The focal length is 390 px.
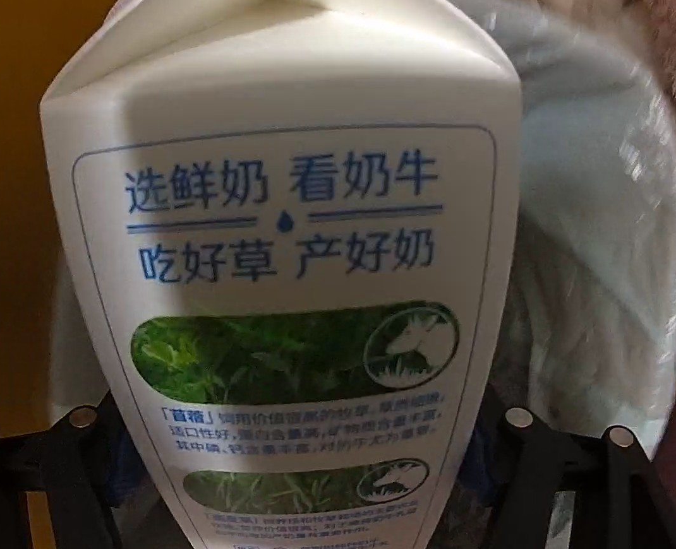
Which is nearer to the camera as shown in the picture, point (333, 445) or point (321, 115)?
point (321, 115)

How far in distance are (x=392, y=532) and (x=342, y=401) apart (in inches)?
2.27

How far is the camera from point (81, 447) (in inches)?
2.59

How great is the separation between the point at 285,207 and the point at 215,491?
2.61 inches

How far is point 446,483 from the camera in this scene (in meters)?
0.08

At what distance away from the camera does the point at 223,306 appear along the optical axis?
5.5cm

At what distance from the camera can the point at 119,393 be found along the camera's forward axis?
6.2 cm

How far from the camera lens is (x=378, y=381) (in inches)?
2.53

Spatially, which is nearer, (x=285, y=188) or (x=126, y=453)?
(x=285, y=188)

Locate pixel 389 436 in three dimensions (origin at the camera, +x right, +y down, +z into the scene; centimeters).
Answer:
(1.0, 3.1, 7.1)

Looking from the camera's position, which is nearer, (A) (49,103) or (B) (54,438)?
(A) (49,103)

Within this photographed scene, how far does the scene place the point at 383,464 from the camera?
0.244 feet

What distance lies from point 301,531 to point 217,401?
0.166 ft

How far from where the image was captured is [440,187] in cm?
5.1

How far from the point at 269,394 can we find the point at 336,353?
0.01 m

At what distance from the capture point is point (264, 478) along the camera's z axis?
7.3 cm

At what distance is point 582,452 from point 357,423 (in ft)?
0.19

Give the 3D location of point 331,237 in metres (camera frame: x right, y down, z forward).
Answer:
(-0.001, -0.005, 0.053)

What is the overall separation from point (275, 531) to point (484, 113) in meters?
0.10

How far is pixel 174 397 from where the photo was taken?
2.45 inches

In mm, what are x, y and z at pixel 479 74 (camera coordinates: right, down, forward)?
(20, -27, 46)
